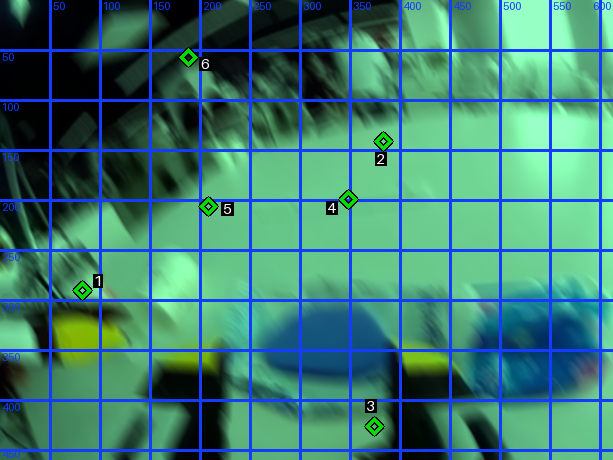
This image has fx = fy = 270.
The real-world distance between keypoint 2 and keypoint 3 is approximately 25.2 inches.
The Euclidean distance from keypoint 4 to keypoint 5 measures 14.4 inches.
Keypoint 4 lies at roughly 17.0 inches from the camera.
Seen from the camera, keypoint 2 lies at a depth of 25.4 inches.
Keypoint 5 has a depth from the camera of 24.6 inches.
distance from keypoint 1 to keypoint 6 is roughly 233.9 inches
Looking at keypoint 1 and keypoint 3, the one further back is keypoint 1.
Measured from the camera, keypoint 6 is 169.5 inches away.
